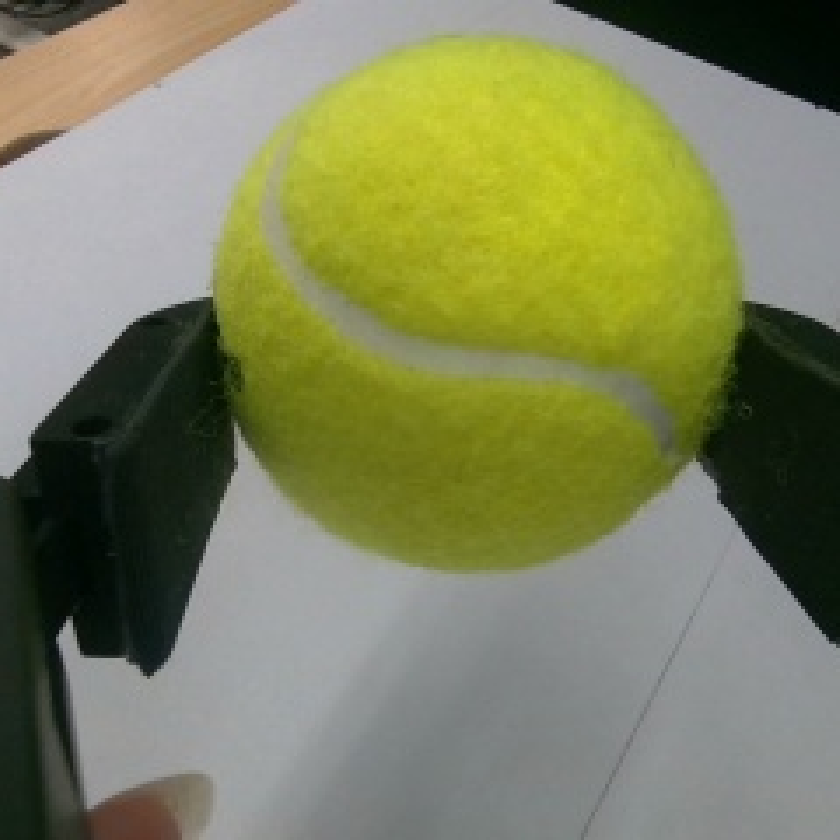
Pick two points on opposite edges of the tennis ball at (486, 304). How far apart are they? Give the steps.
True span ≈ 5.3 cm
Opposite edges: (215, 304), (740, 304)
Span in the image = 740 - 215 = 525 px
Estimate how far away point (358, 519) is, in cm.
8.0
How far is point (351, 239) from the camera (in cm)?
6.7
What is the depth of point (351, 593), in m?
0.203
